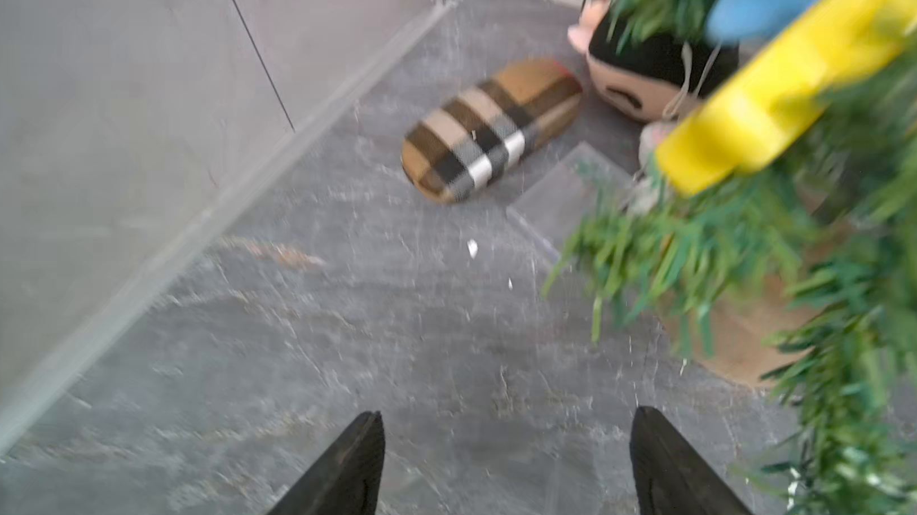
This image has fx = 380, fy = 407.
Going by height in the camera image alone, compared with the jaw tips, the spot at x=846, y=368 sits higher.
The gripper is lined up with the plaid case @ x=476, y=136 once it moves 0.8 inches left and 0.9 inches up.
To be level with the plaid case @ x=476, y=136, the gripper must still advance 7.6 inches.
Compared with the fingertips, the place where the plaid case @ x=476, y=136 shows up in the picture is higher.
